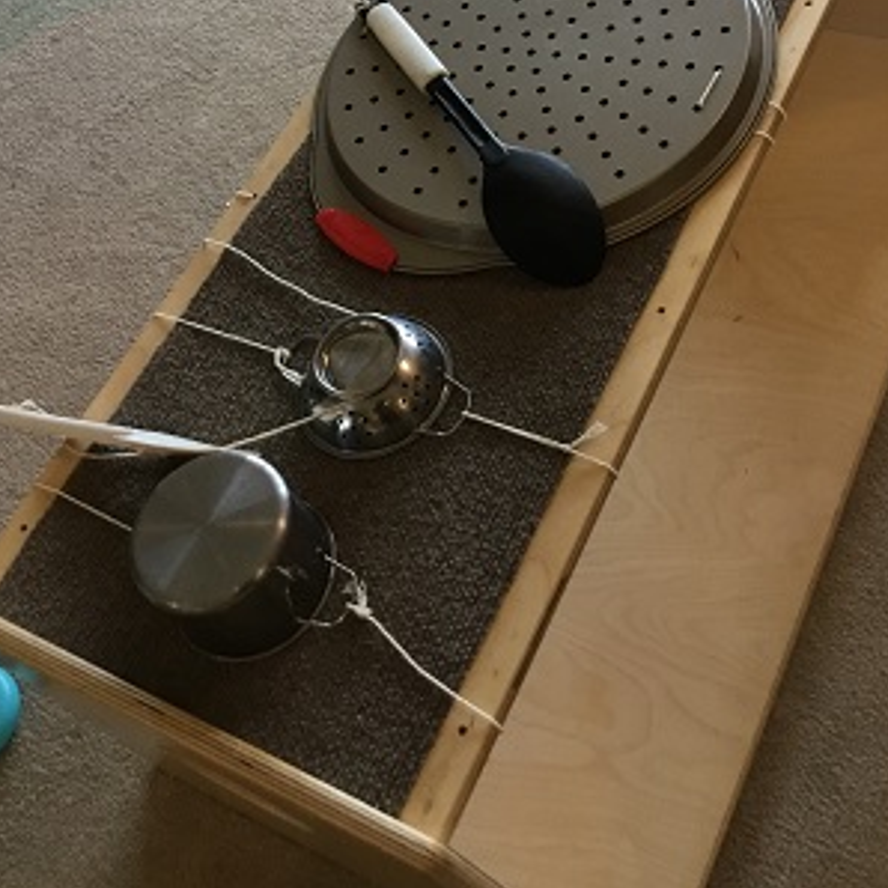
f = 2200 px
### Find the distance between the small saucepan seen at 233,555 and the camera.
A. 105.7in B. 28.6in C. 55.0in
C. 55.0in

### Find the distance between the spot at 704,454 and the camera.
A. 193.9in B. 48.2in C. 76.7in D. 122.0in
C. 76.7in

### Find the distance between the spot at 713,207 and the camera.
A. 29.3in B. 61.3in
B. 61.3in

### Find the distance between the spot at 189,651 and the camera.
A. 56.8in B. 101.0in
A. 56.8in

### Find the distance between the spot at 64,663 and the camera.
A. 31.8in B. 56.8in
B. 56.8in

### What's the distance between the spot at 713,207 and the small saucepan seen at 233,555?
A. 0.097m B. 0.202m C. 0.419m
C. 0.419m

